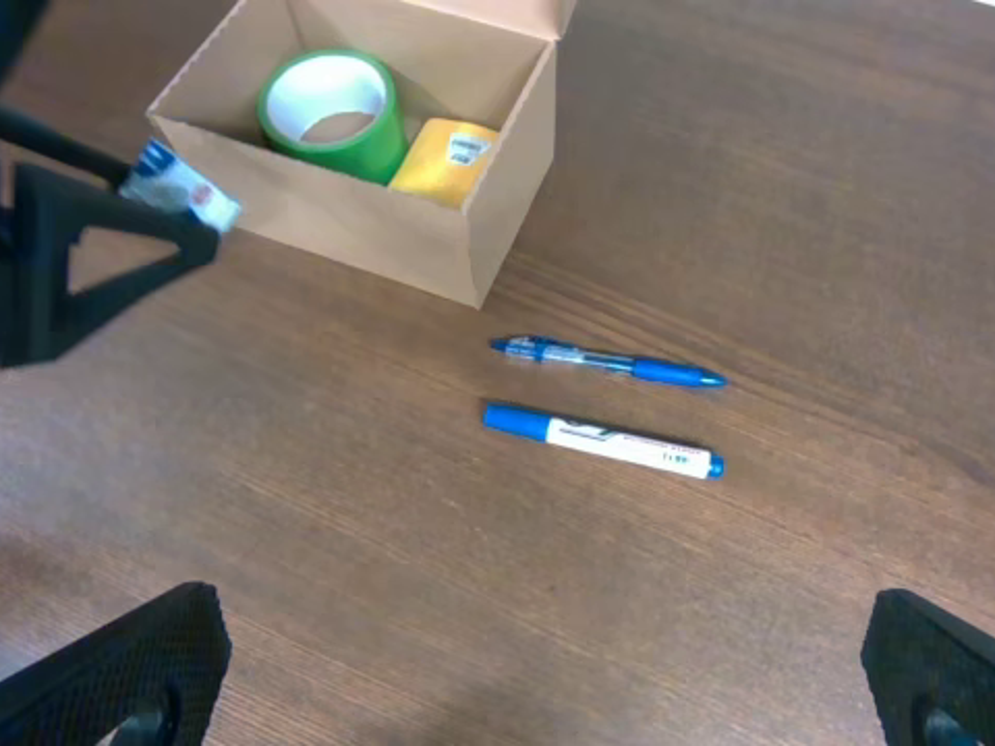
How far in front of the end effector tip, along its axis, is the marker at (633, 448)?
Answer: 25.7cm
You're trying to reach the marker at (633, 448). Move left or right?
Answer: Right
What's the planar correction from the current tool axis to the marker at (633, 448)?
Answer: Right by 4.7cm, down by 12.7cm
